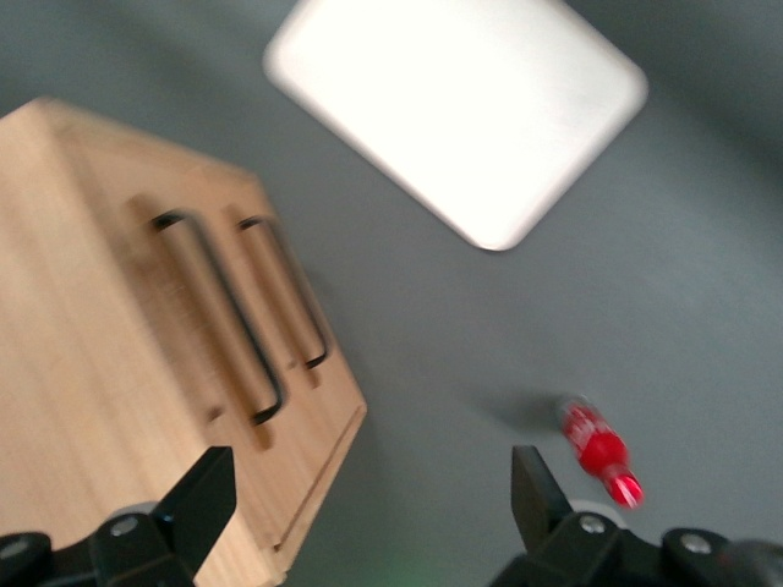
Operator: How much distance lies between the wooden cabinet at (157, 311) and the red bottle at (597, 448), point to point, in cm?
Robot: 44.5 cm
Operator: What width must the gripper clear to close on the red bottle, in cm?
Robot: 5.3 cm
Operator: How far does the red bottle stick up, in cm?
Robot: 16.5 cm
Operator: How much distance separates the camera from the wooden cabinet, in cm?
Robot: 31.5 cm
